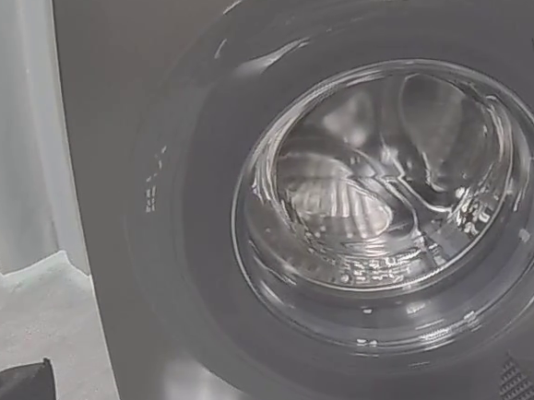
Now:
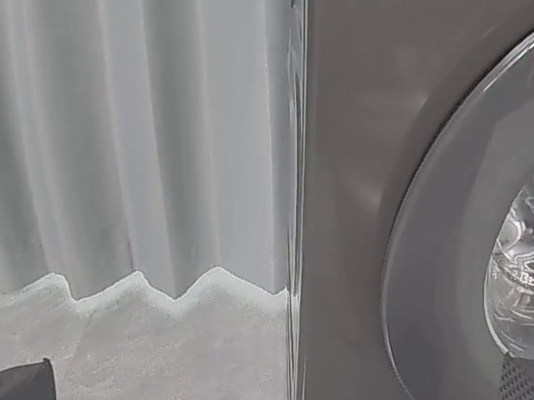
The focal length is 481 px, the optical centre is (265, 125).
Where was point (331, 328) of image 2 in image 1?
[115, 281]
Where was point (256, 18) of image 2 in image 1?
hidden
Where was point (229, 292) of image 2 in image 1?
hidden
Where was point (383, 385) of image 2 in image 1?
[173, 340]
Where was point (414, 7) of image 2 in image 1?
[130, 2]
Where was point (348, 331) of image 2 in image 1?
[129, 284]
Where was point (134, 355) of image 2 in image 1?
[44, 324]
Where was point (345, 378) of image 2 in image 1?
[138, 330]
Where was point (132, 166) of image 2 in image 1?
[47, 152]
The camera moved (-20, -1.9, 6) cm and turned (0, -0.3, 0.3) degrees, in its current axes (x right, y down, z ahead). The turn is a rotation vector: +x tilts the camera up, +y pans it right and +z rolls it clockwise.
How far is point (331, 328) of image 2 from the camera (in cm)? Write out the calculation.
Match in image 1: (115, 281)
Lens distortion: too large to triangulate
Estimated depth ≈ 38.8 cm
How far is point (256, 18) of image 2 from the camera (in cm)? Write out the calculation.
Match in image 1: hidden, so can't triangulate
Estimated depth ≈ 80.8 cm
